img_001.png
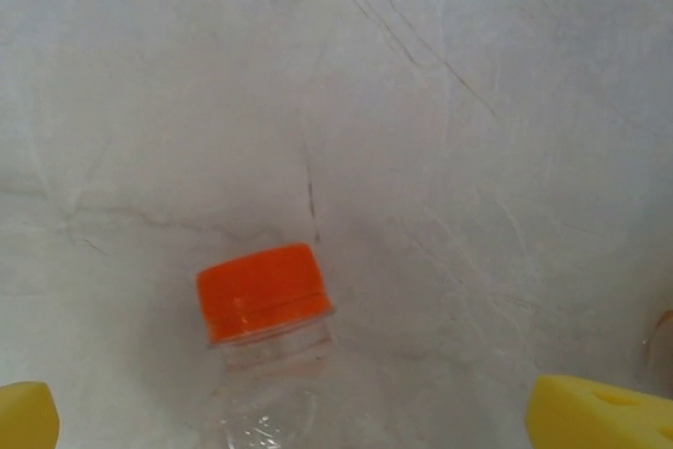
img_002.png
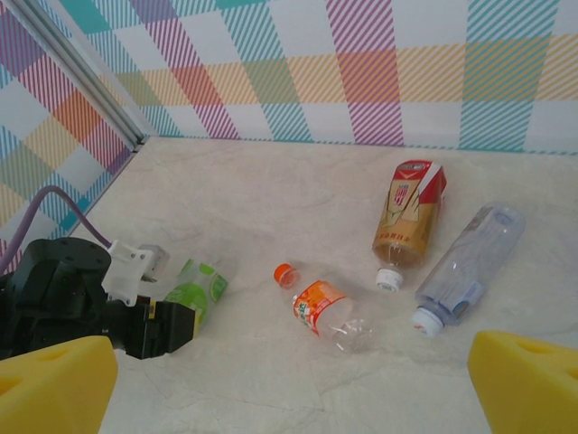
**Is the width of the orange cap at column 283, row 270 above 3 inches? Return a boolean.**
False

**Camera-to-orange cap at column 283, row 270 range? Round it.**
19 inches

